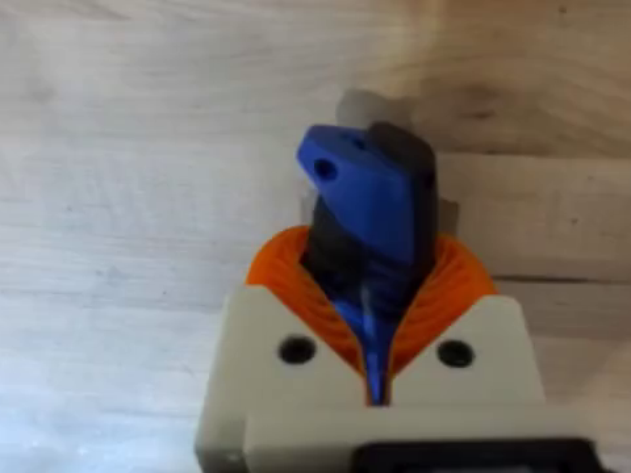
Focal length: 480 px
Is the spot at pixel column 59, row 287 nearer the camera than the spot at column 363, row 230 is? (Y/N)
N
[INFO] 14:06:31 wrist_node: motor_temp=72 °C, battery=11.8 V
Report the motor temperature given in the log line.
72 °C
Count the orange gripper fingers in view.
two orange fingers
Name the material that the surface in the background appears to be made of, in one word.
wood
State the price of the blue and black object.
can't tell from the photo
Estimate the camera's range to the spot at pixel column 168, row 59. Answer in m. Tell me briefly.
Approximately 0.192 meters.
